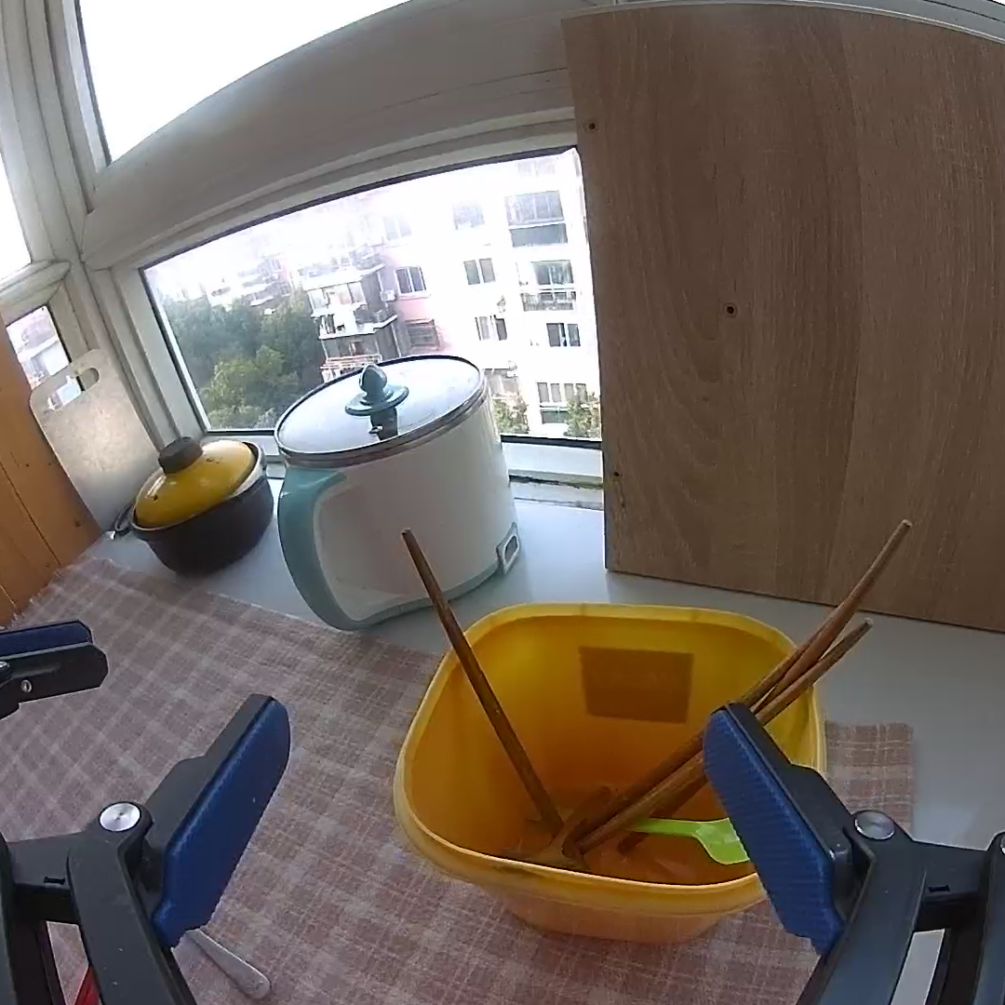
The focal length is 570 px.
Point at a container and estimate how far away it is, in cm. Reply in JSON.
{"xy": [603, 690], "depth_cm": 25.7}
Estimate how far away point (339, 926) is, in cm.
26.1
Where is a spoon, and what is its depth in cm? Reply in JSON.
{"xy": [716, 833], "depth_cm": 18.3}
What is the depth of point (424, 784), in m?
0.196
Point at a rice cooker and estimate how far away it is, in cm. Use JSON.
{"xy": [391, 451], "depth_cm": 36.7}
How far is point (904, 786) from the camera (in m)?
0.248
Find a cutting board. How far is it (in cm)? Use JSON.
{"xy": [903, 266], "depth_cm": 24.2}
